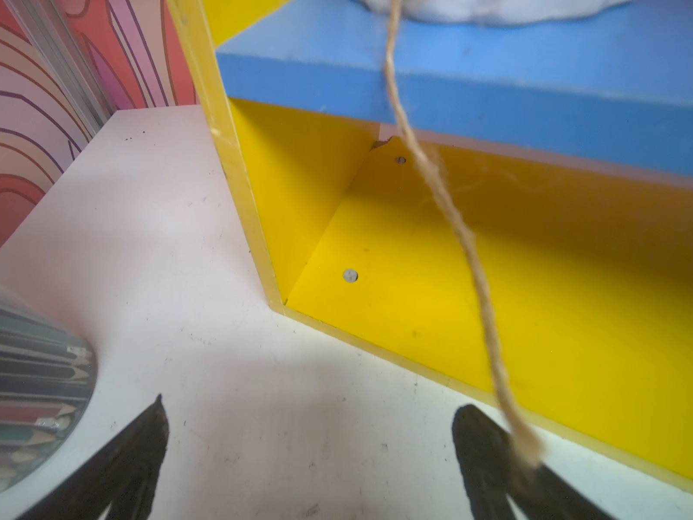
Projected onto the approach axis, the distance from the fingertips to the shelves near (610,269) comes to 3.6 inches.
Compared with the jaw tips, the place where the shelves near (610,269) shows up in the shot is higher.
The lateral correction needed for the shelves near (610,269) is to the right.
